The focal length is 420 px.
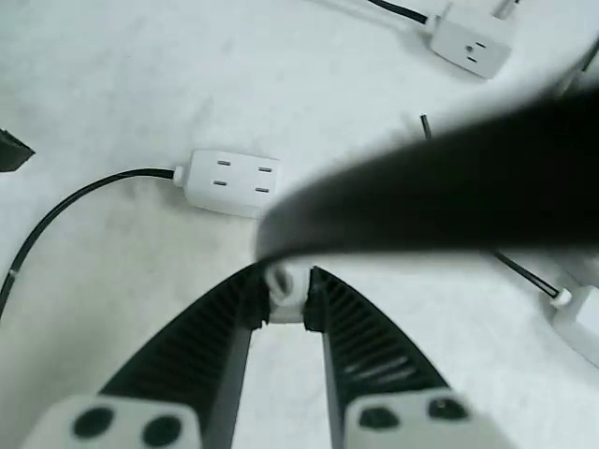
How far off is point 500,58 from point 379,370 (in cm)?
24.8

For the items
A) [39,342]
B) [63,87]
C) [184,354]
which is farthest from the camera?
[63,87]

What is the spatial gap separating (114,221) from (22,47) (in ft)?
0.457

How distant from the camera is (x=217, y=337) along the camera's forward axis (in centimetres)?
10.0

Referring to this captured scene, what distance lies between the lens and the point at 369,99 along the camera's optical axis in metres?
0.276

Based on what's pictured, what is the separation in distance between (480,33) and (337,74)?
9.0 cm

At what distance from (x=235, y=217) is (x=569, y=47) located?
0.896 feet

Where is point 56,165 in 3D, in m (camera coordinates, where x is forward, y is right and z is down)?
(0.243, -0.135, -0.030)

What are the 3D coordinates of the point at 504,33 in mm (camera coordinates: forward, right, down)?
(270, 132, -117)

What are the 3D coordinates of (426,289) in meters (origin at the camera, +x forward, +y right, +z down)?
(0.236, 0.073, 0.039)

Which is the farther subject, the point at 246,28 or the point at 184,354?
the point at 246,28

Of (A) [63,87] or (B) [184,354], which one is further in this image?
(A) [63,87]

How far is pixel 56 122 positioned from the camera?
0.253 meters

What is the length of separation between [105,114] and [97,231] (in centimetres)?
7.5

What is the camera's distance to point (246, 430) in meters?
0.204

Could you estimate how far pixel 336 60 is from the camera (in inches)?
11.19

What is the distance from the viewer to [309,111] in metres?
0.267

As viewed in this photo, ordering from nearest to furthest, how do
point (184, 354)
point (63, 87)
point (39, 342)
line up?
point (184, 354) < point (39, 342) < point (63, 87)

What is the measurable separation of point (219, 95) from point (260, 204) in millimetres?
79

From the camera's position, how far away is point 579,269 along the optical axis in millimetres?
242

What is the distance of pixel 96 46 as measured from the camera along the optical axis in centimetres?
27.3

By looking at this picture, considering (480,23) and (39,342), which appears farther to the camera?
(480,23)

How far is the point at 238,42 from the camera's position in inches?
11.08
